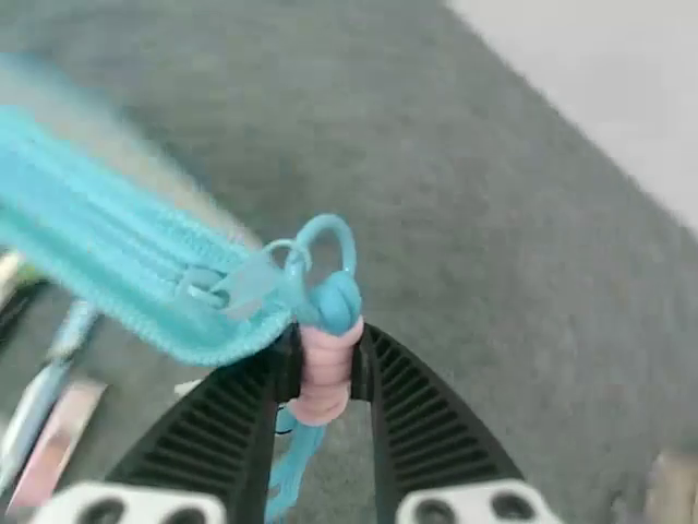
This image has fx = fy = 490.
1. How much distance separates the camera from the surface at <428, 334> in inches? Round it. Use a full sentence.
Along the camera's viewing axis, the surface at <428, 334> is 14 inches out.
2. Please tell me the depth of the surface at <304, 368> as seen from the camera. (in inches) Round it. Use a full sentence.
The image puts the surface at <304, 368> at a depth of 5 inches.
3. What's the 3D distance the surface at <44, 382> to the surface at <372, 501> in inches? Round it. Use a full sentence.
Measured point to point, the surface at <44, 382> and the surface at <372, 501> are 8 inches apart.
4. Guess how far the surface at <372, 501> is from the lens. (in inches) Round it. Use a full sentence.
The distance between the camera and the surface at <372, 501> comes out to 12 inches.
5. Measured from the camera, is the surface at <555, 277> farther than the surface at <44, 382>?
Yes
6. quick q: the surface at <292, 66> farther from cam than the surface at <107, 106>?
Yes
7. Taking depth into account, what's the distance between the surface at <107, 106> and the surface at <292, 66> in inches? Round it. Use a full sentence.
The segment joining the surface at <107, 106> and the surface at <292, 66> has a length of 5 inches.
